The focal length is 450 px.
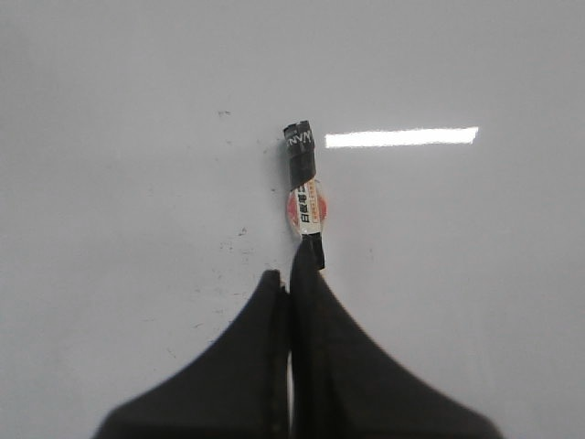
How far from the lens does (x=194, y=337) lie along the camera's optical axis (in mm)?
359

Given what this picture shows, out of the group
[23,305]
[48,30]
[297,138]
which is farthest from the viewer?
[23,305]

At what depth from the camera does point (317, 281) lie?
0.356 ft

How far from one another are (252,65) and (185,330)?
0.213 metres

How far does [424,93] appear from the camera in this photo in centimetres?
33.6

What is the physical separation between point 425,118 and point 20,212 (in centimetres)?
31.9

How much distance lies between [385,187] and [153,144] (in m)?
0.180

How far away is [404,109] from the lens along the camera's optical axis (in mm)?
337

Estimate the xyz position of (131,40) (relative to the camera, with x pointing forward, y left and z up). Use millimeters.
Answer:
(333, 120, 117)

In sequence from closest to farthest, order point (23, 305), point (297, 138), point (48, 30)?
point (297, 138)
point (48, 30)
point (23, 305)

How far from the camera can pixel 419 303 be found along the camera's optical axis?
355 millimetres

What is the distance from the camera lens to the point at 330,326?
89 millimetres

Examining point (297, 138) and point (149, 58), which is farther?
point (149, 58)

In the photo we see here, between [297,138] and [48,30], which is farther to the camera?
[48,30]

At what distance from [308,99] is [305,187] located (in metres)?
0.070

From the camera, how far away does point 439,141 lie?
340 millimetres

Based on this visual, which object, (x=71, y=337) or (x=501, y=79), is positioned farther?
(x=71, y=337)

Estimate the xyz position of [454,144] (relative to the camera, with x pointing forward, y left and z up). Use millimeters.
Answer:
(340, -122, 42)

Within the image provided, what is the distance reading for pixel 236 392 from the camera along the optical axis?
0.064 metres

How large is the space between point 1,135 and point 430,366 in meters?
0.378

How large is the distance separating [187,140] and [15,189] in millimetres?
139

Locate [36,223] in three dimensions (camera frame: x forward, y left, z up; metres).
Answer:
(0.351, 0.200, -0.019)

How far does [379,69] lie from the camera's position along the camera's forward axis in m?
0.334
